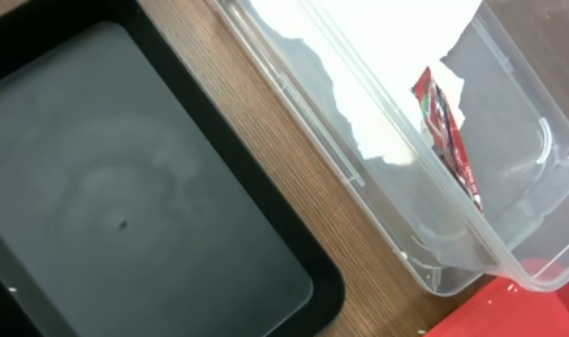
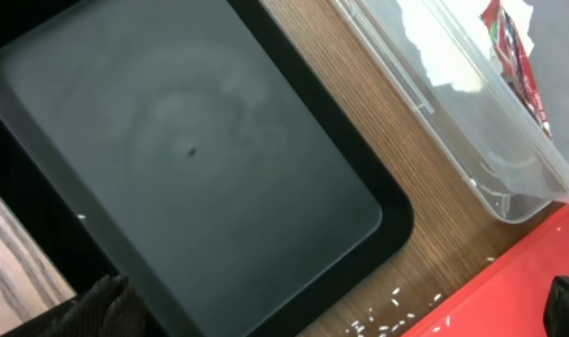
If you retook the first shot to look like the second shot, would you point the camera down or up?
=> down
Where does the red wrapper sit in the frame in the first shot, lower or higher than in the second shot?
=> lower
